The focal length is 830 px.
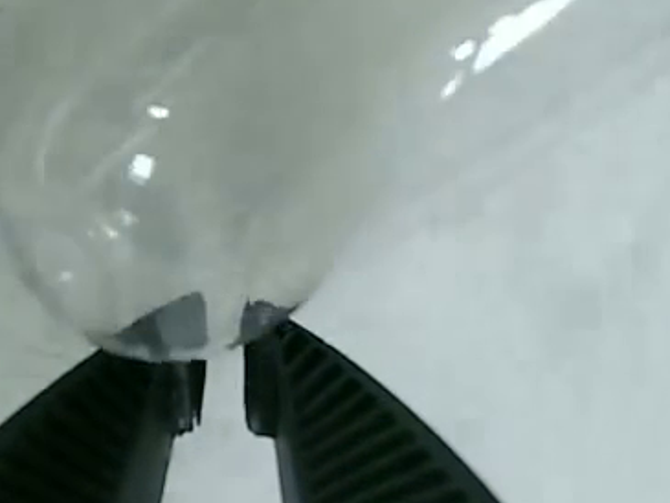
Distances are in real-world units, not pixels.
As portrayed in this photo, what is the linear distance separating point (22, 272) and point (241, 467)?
0.056m

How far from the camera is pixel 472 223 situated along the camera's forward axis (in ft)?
0.437

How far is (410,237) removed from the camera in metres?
0.135

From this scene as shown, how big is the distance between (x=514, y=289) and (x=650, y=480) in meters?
0.047

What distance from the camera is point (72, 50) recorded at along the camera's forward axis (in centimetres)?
12.3

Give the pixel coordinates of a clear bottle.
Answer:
(268, 76)

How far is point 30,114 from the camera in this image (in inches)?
4.99

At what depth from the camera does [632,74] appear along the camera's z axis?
0.403ft

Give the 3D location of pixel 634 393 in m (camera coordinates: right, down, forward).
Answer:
(0.050, 0.024, 0.145)

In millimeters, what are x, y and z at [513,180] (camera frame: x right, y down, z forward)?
(27, -11, 130)

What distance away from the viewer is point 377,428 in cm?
10.7

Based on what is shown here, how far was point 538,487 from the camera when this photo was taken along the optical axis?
0.156 metres

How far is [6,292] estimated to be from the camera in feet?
0.460

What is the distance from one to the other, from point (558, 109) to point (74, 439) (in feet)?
0.273
